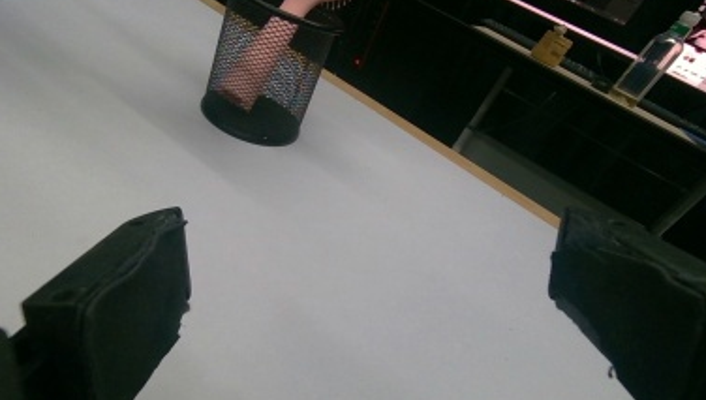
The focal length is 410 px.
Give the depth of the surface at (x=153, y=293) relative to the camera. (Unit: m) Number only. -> 0.071
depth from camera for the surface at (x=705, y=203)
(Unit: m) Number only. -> 1.413
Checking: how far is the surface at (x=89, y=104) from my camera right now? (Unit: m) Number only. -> 0.262
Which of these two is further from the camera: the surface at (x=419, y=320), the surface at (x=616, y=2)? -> surface at (x=616, y=2)
